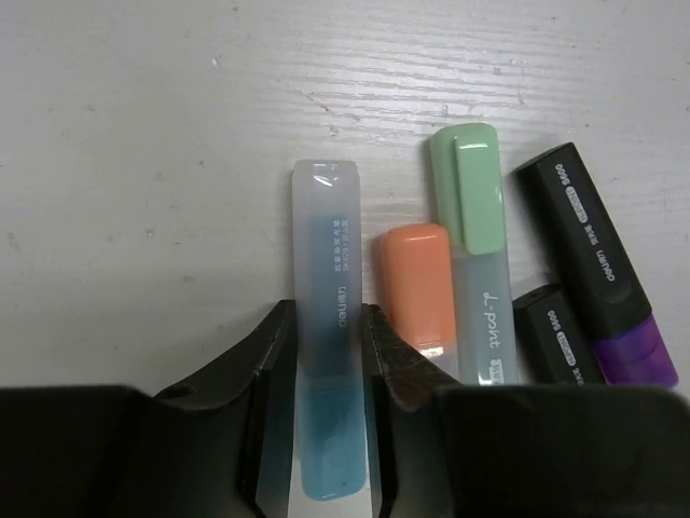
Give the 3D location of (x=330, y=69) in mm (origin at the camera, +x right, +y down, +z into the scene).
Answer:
(-6, -68, 146)

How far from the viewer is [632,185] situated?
0.546 feet

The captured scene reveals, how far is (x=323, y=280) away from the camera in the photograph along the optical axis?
13.6 centimetres

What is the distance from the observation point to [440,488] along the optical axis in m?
0.042

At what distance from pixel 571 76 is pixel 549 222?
2.26 inches

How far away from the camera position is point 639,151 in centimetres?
16.5

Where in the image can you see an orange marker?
(417, 285)

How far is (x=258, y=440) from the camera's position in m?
0.077

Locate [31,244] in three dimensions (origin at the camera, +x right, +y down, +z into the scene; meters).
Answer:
(-0.105, -0.007, 0.139)

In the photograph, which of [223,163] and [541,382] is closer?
[223,163]

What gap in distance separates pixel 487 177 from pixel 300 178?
0.065 meters

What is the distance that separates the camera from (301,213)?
0.136m

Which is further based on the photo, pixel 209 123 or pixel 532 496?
pixel 209 123

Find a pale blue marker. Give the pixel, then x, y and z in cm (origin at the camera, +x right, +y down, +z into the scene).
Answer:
[326,248], at (-0.7, -0.5, 13.6)

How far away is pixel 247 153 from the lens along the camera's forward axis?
14.5 centimetres

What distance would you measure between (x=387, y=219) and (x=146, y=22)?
10.4 centimetres

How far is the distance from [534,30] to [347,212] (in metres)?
0.099

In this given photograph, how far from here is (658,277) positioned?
0.173m

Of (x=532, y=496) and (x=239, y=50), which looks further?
(x=239, y=50)
